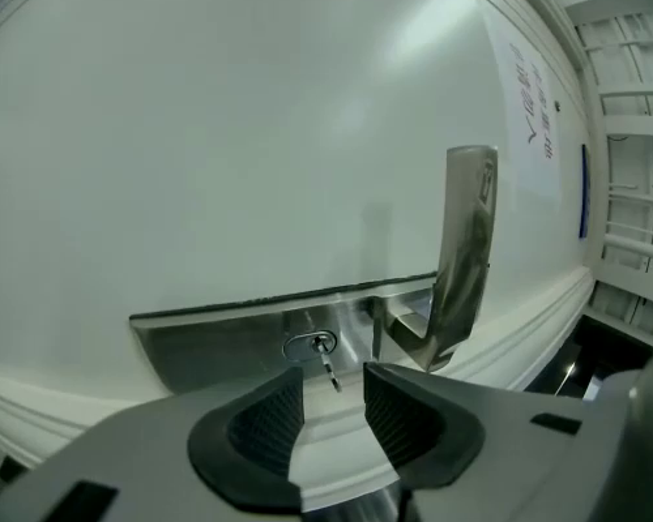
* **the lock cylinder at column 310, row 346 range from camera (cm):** 13
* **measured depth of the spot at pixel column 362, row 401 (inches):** 5
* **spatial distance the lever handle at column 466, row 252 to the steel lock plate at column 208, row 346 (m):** 0.16
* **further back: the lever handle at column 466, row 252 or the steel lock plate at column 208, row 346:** steel lock plate
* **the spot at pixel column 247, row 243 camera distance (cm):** 11
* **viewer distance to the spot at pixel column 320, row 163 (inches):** 5
